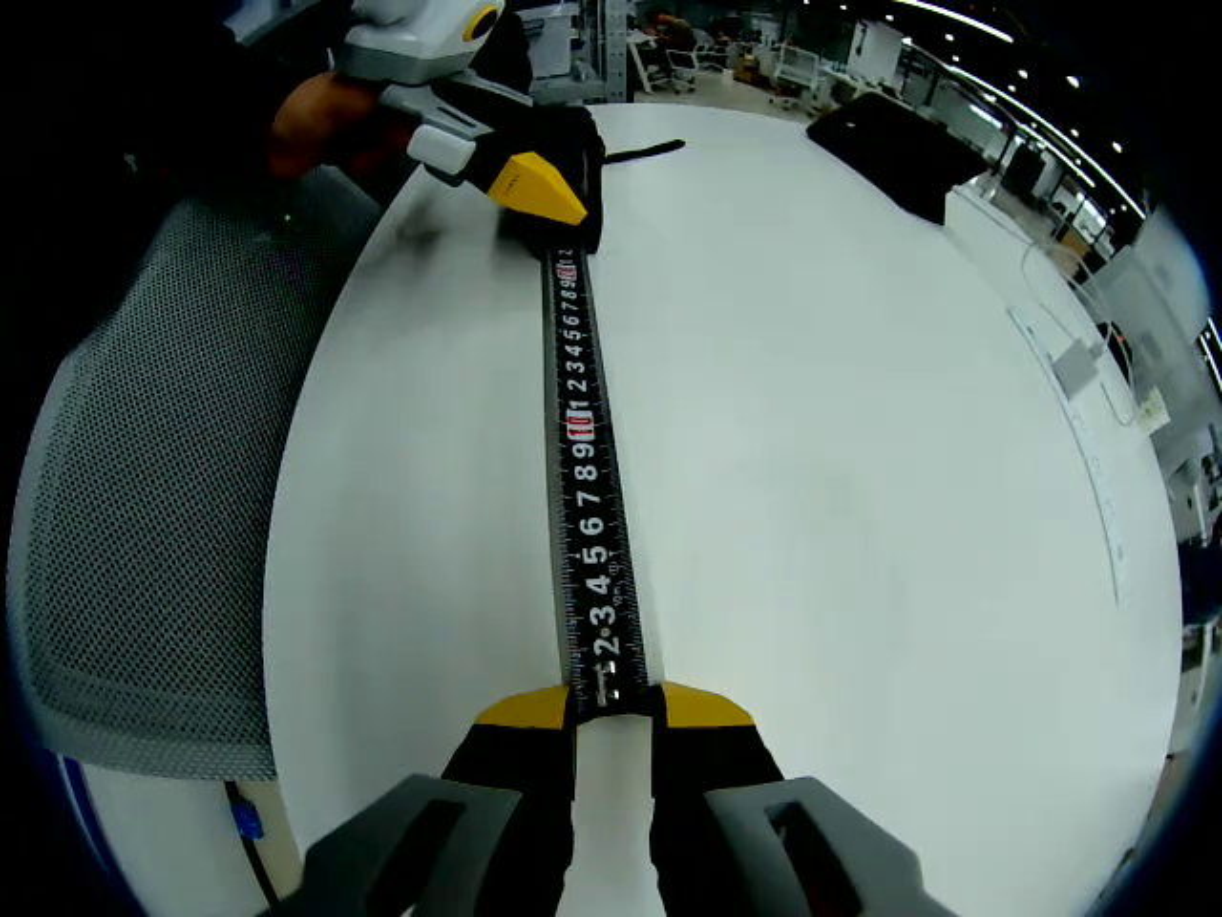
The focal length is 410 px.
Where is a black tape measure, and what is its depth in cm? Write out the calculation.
Pixel: (592, 553)
Edges: (550, 488), (617, 479)
Size in the image = √((617 - 550)² + (488 - 479)²) = 68 px
Real size ≈ 2.2 cm
Depth = focal length × real size / size in the image = 410 × 2.2 / 68 = 13.3 cm
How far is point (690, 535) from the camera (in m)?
0.146
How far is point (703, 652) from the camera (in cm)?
13.1
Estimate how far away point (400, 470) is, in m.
0.156
